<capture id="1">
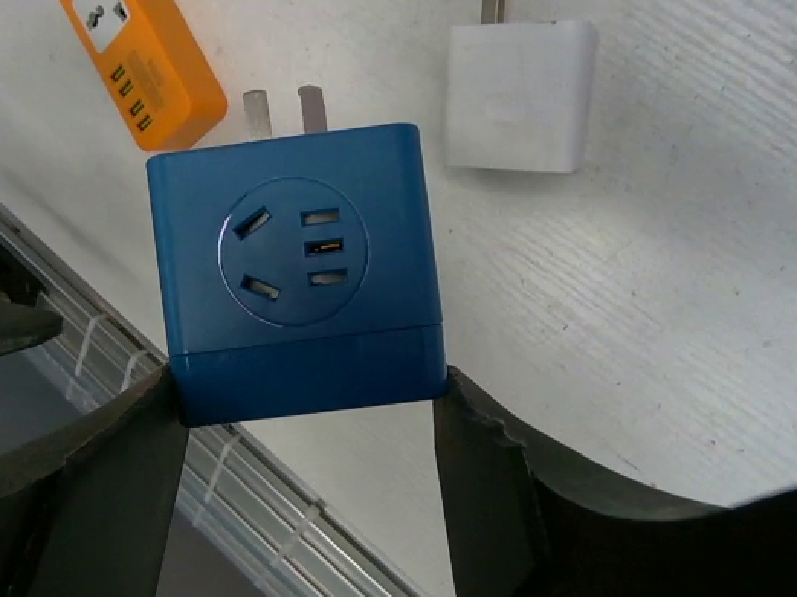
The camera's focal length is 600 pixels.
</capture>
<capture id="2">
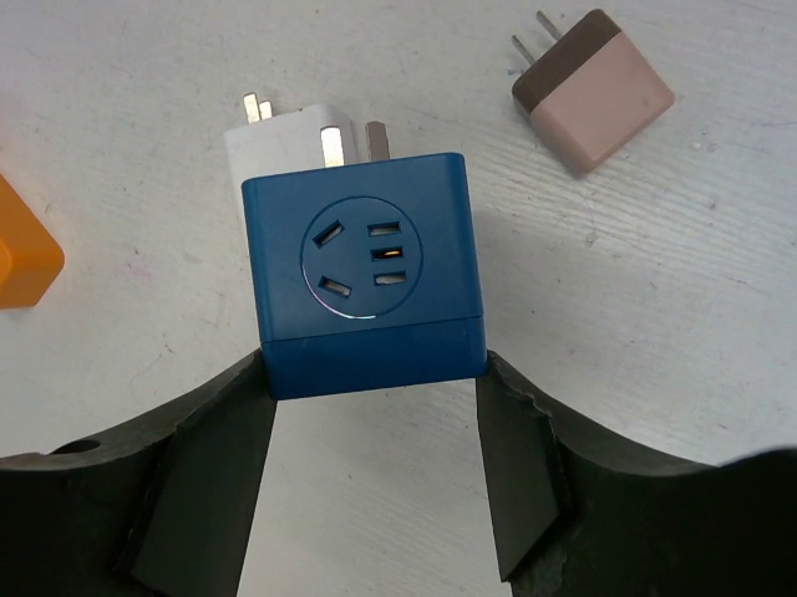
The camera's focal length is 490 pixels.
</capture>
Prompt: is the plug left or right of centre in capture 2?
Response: Right

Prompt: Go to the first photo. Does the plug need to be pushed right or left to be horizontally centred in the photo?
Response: Left

